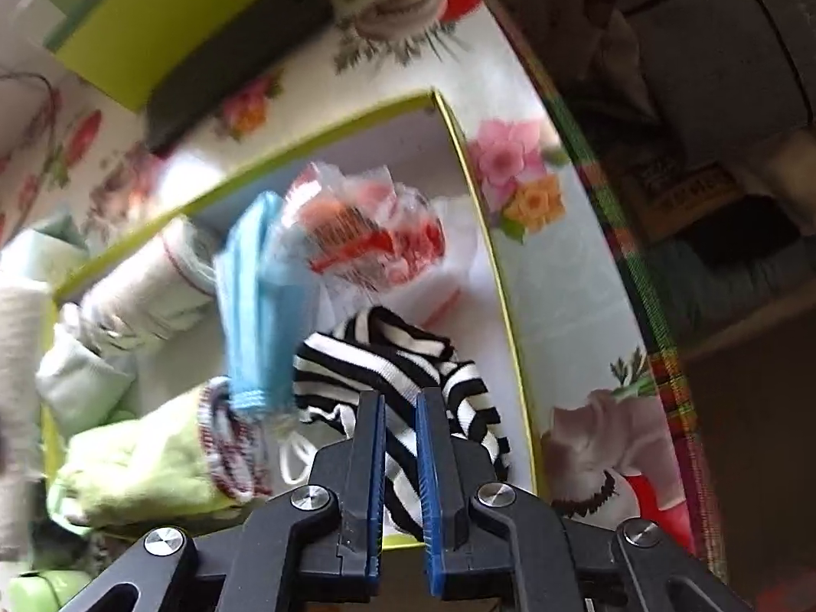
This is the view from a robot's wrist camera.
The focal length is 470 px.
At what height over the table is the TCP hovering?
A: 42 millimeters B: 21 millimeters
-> A
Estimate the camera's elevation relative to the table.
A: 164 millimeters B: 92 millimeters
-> A
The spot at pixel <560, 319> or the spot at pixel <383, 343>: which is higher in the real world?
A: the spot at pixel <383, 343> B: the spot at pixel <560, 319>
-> A
